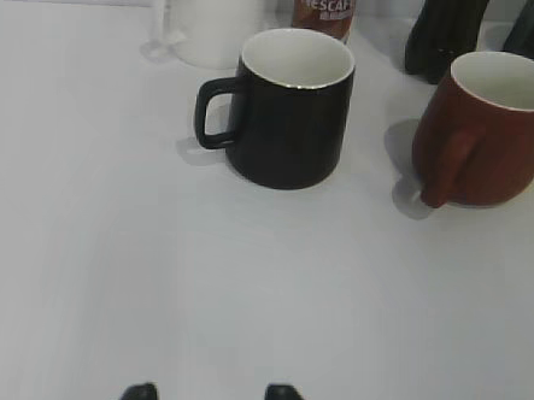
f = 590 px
Q1. Which side of the image is free of the bottle at 444,35, right or left?
A1. Left

Q2. Which direction, left or right, would you tug the bottle at 444,35 to get it nearer the middle of the image?
A2. Left

